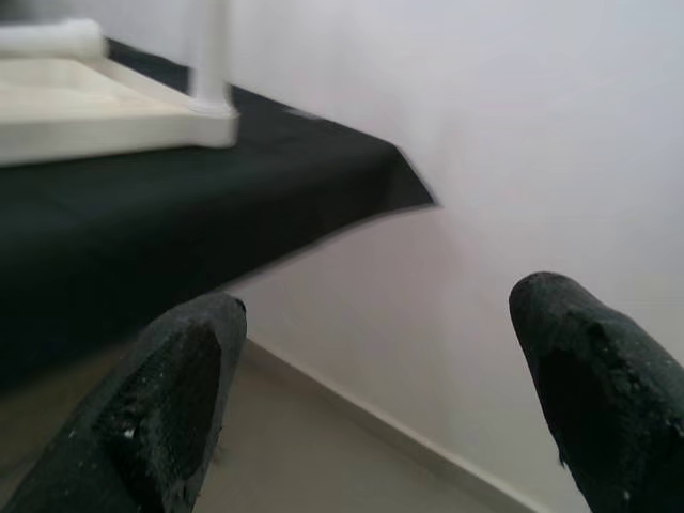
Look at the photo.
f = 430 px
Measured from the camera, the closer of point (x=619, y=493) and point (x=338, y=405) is point (x=619, y=493).
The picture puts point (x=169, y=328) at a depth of 7 centimeters.
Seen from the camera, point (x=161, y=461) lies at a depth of 6 centimeters.
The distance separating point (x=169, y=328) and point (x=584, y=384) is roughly 7 centimeters.
